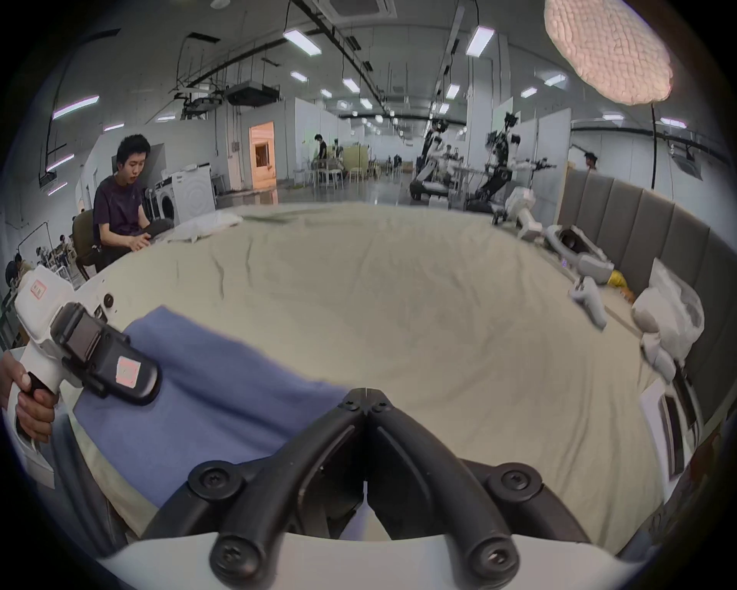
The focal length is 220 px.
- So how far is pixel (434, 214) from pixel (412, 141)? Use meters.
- about 6.622m
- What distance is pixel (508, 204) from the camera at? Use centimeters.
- about 69.8cm
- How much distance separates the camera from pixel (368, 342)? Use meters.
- about 0.247m
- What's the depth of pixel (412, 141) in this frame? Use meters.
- about 5.605m
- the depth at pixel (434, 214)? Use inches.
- about 31.9in
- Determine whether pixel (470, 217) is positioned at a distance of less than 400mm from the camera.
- no
